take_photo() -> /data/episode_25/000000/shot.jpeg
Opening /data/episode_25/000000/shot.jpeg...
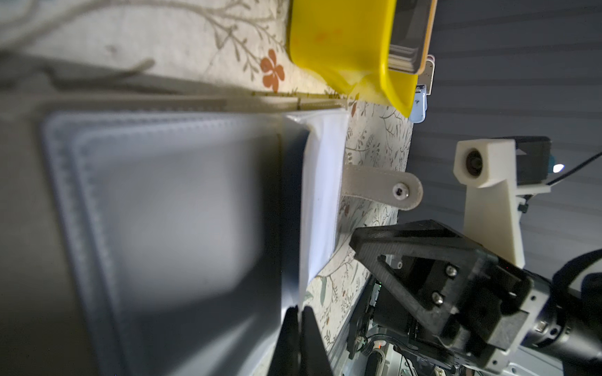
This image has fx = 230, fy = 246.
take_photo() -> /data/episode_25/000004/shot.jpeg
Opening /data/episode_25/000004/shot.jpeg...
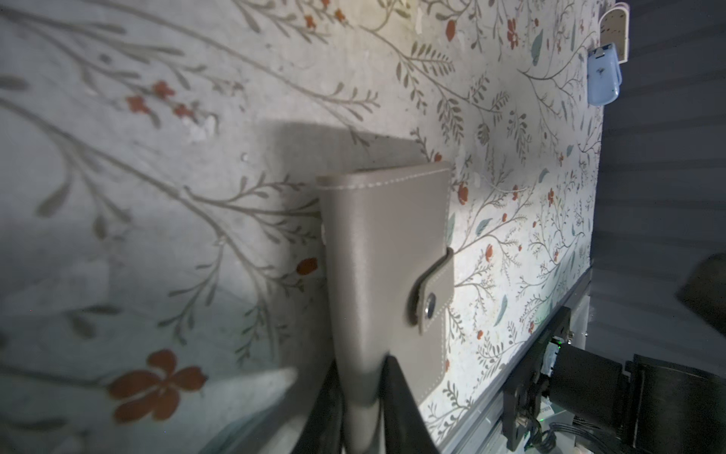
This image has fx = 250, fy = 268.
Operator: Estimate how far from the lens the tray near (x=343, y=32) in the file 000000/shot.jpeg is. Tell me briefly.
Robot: 76 mm, roughly.
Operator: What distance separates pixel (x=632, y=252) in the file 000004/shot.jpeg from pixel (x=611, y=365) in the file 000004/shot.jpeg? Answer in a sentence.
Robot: I'd say 308 mm.
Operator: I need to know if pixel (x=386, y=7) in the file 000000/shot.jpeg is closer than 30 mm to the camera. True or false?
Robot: False.
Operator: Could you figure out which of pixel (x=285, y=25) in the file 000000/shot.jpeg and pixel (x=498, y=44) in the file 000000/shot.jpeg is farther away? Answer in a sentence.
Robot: The farther one is pixel (x=498, y=44) in the file 000000/shot.jpeg.
